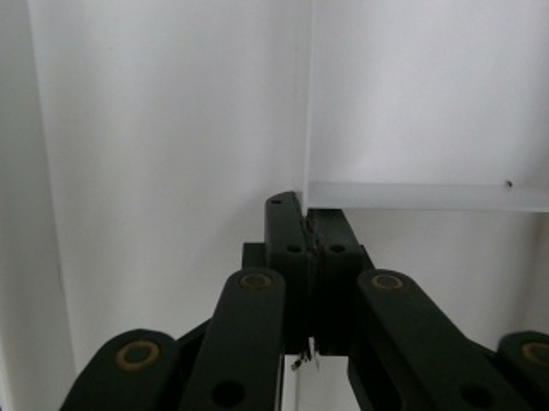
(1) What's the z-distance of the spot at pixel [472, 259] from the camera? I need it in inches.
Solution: 7.2
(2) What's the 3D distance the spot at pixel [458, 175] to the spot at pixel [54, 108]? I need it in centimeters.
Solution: 19.1
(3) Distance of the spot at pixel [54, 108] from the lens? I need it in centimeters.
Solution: 17.1
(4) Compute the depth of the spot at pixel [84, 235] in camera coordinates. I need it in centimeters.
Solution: 18.4
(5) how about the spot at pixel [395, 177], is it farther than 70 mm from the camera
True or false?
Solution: True.
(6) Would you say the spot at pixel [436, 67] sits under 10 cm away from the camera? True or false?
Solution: False.
